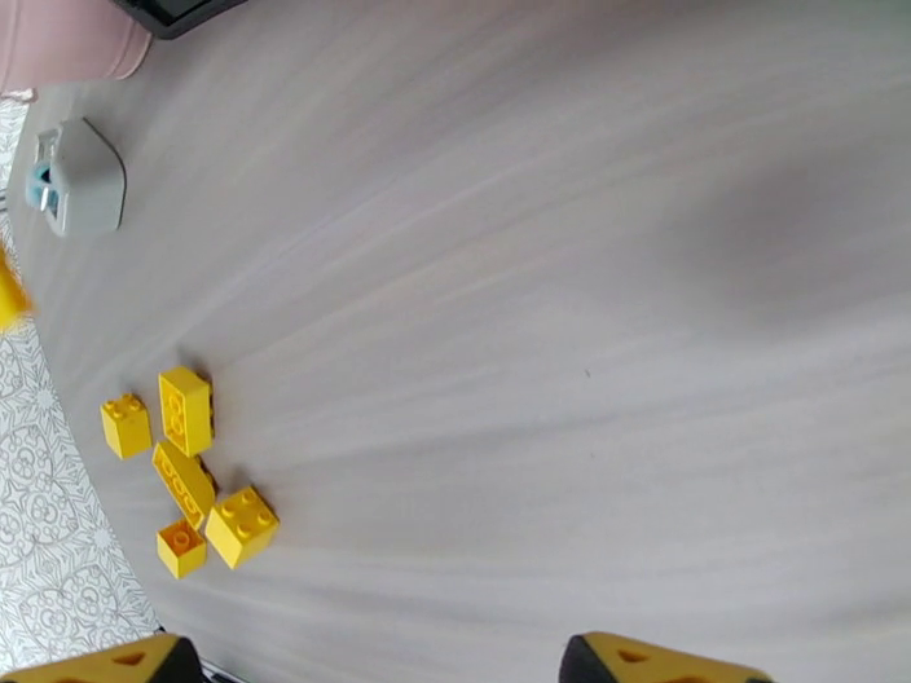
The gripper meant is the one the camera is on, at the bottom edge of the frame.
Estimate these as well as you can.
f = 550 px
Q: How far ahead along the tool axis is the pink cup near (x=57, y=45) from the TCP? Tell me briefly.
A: Approximately 225 millimetres.
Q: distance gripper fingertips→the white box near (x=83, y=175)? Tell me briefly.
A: 359 millimetres from the fingertips.
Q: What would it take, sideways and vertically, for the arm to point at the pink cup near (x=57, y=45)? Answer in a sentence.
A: Translate 194 millimetres to the left and 168 millimetres up.
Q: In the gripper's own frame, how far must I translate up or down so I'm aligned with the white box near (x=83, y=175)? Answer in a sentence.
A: For the arm to point straight at the white box near (x=83, y=175), its up/down shift in the gripper's frame is 81 millimetres up.
